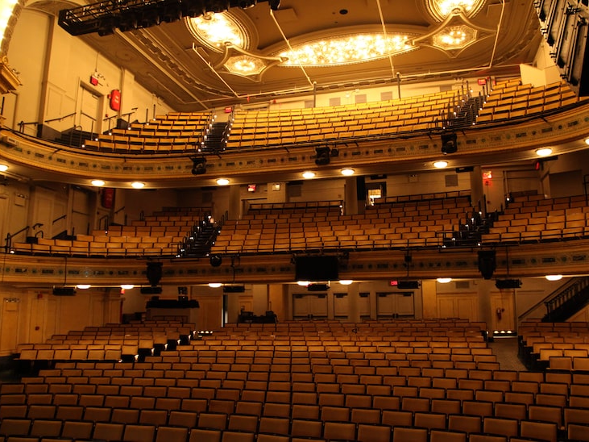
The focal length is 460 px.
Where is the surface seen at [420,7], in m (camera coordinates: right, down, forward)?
(3.97, -6.73, 14.36)

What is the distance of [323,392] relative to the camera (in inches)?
265

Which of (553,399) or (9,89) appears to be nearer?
(553,399)

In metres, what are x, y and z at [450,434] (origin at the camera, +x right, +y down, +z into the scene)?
(1.69, 2.32, 4.94)

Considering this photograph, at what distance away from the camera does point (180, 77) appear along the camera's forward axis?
18.4 metres

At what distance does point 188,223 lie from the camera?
16495 mm

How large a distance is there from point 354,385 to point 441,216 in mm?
8508

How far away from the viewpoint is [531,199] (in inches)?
587

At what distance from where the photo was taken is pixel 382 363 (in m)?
8.19

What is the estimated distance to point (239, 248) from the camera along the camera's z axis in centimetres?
1368

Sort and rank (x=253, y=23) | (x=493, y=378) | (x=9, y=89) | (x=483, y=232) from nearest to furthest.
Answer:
(x=493, y=378), (x=9, y=89), (x=483, y=232), (x=253, y=23)

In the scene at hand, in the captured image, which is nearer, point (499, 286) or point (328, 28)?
point (499, 286)

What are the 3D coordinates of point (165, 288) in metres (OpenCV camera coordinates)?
(-5.15, 2.69, 18.43)

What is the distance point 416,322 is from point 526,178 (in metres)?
9.24

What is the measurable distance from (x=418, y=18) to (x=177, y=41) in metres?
8.23

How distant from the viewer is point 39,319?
13527 millimetres

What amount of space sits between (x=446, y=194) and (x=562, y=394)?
13.0 m

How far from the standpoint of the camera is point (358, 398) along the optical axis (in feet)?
21.0

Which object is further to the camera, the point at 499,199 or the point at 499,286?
the point at 499,199

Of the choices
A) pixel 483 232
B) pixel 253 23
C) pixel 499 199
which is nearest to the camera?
pixel 483 232

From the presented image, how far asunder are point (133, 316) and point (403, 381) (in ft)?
43.0

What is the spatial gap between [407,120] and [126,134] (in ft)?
31.8

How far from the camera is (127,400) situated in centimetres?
669
